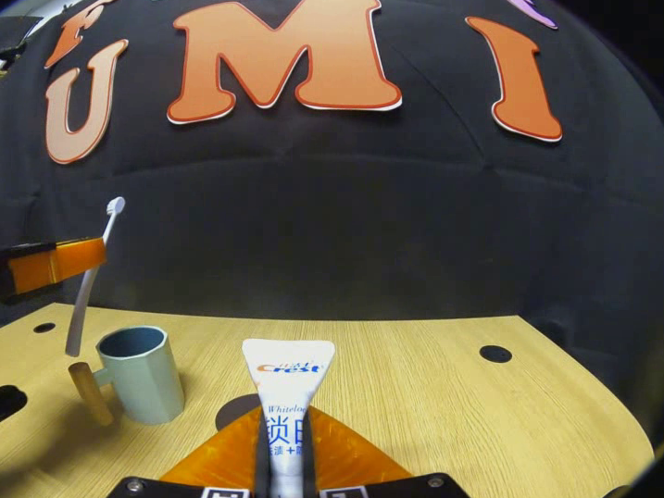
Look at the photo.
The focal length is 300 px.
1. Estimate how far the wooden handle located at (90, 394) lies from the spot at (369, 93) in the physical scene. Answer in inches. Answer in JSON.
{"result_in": 20.3}
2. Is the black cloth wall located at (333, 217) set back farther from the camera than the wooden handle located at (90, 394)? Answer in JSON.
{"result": true}
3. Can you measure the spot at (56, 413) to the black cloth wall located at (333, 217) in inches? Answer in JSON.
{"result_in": 18.4}
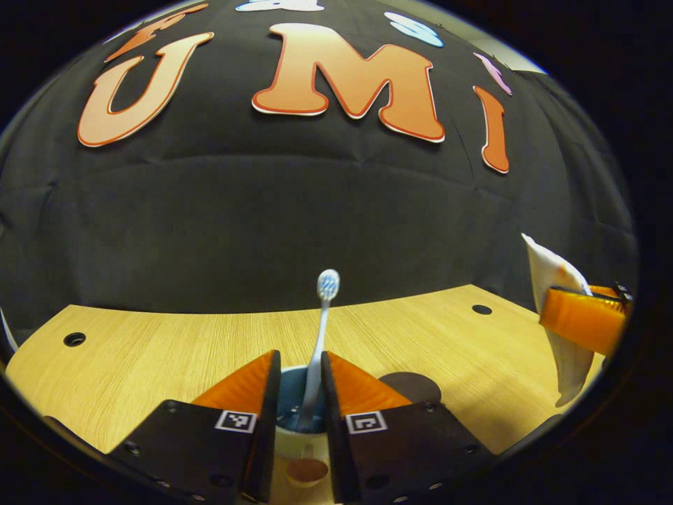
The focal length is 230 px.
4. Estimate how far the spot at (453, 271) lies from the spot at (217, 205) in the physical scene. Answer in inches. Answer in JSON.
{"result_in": 22.4}
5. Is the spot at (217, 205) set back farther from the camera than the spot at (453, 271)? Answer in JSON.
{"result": false}
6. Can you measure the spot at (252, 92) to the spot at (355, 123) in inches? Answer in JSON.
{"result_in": 7.3}
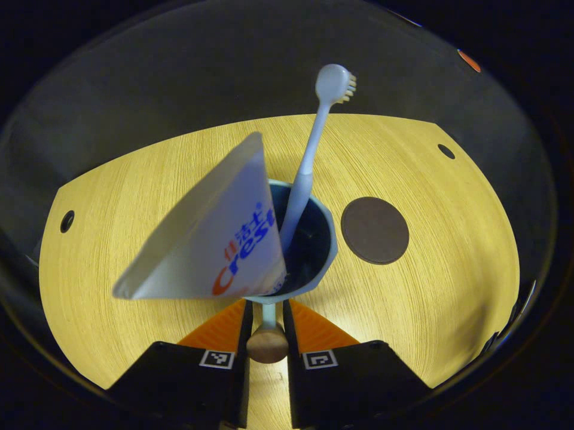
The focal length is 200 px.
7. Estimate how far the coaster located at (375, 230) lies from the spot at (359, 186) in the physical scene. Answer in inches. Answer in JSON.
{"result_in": 3.8}
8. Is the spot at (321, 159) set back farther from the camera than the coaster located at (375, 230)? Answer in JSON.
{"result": true}
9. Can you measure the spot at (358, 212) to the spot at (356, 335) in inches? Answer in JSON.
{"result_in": 8.1}
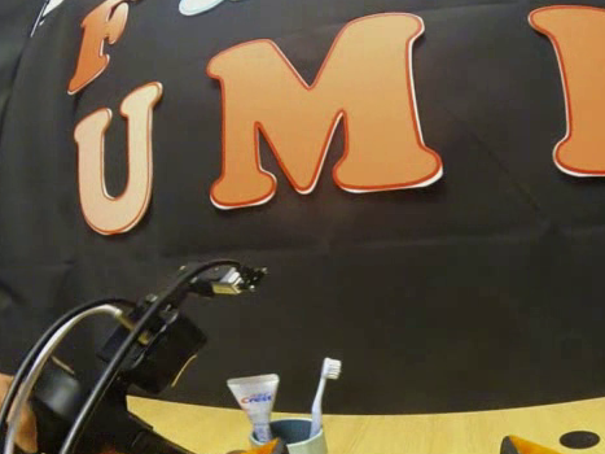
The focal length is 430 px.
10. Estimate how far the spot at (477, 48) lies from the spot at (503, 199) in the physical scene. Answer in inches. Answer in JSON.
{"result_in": 9.5}
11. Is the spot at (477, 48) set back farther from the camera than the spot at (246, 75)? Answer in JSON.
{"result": false}
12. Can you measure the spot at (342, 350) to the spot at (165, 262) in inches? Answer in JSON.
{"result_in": 13.9}
